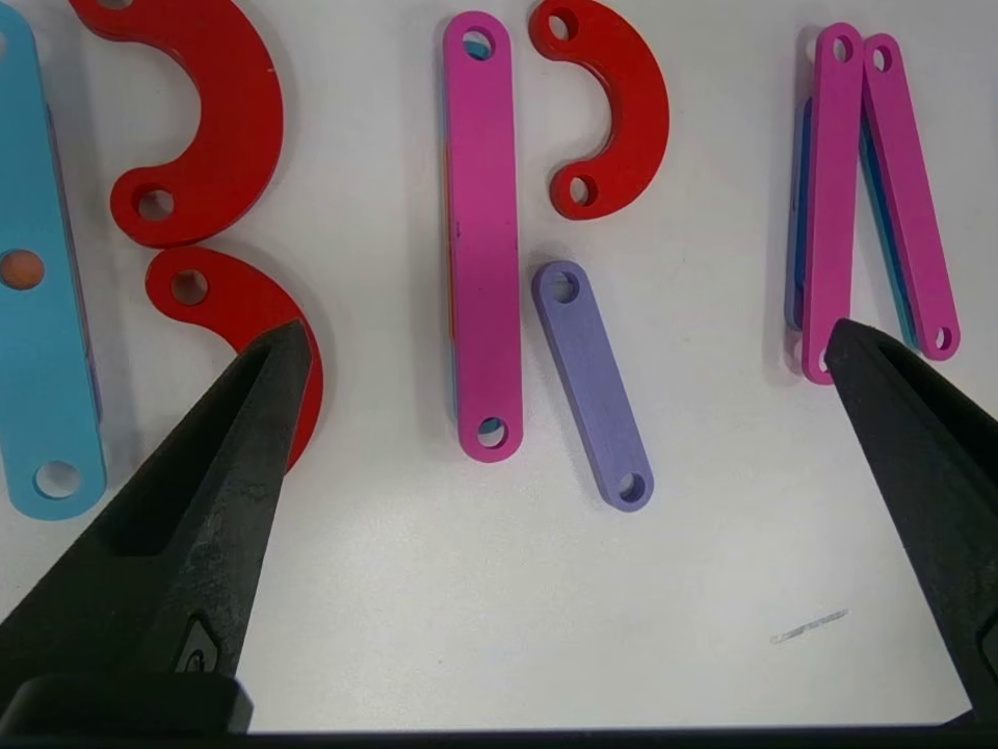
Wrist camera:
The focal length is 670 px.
How far back from the lens is the pink strip at [482, 238]? (in cm)
19.7 centimetres.

Do you think the light-blue strip at [20, 260] or the purple strip at [591, 386] is closer to the camera?
The light-blue strip.

Estimate the actual length of the purple strip at [591, 386]. (in cm)
8.8 centimetres.

